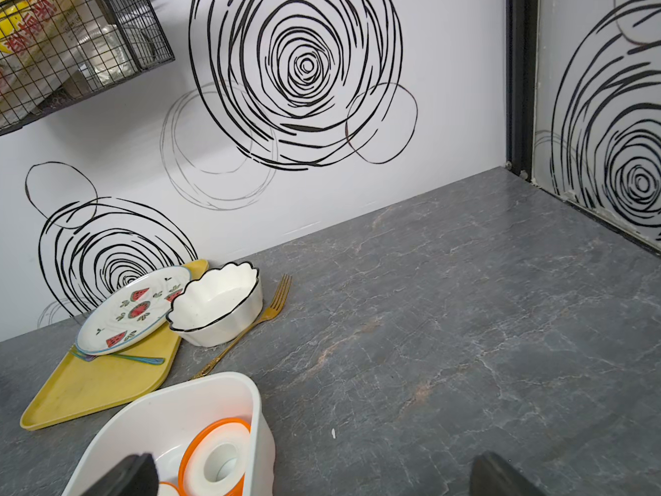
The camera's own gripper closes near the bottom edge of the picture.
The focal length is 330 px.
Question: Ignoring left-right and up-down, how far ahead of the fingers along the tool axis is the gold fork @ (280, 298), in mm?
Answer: Approx. 354 mm.

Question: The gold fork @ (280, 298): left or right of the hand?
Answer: Left.

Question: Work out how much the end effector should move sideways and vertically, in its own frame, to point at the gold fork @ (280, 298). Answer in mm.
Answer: 49 mm left; 148 mm down.

